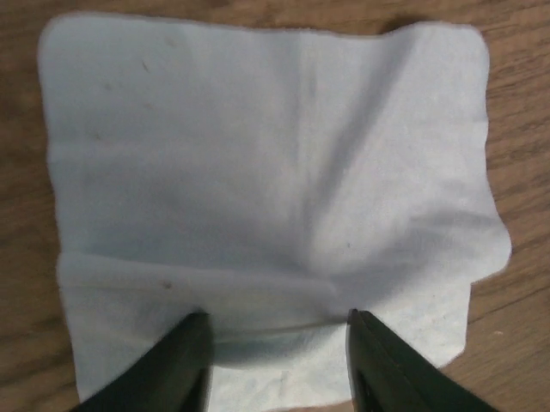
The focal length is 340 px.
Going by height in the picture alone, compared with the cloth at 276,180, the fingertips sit lower.
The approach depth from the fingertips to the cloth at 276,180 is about 2.0 cm.
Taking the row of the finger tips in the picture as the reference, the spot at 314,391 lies below it.
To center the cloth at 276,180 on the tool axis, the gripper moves 0.1 cm left and 3.8 cm up.
